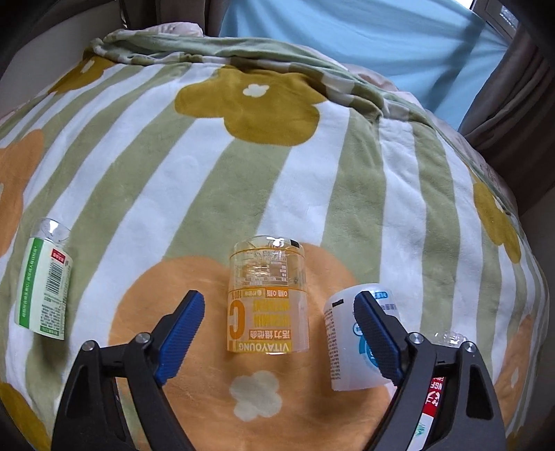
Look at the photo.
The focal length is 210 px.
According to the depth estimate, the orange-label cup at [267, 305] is thirteen centimetres from the camera.
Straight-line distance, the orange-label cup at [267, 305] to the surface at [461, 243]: thirty-one centimetres.
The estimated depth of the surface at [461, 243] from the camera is twenty-four centimetres.
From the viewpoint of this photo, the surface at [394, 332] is eight centimetres away.
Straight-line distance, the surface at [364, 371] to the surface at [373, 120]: forty-two centimetres.
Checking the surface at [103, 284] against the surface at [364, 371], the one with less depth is the surface at [364, 371].
